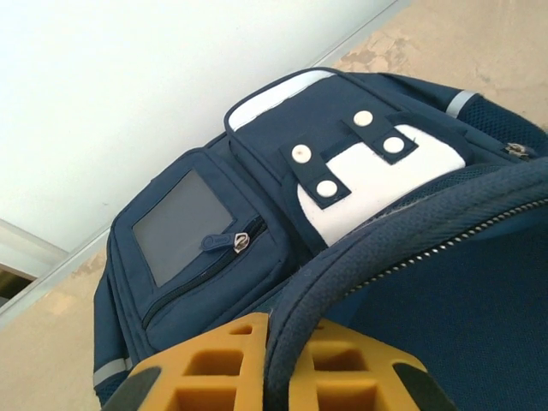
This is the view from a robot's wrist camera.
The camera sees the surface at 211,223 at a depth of 0.25 metres.
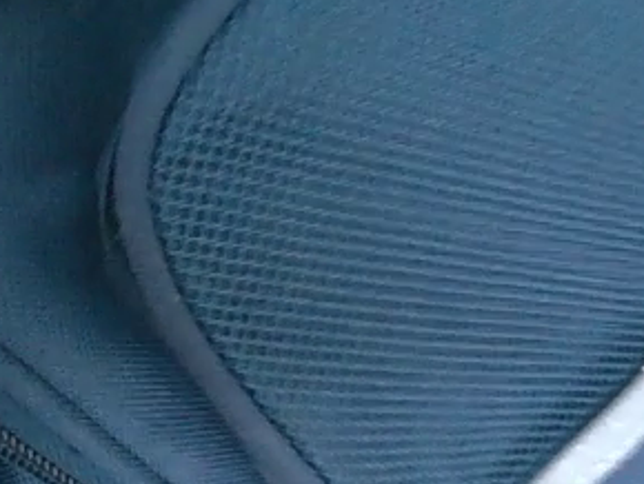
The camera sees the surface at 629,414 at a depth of 0.16 metres.
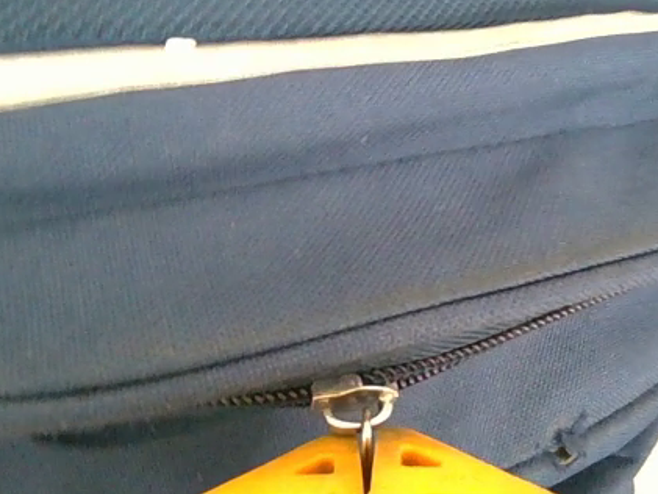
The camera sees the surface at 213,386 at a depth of 0.09 metres.
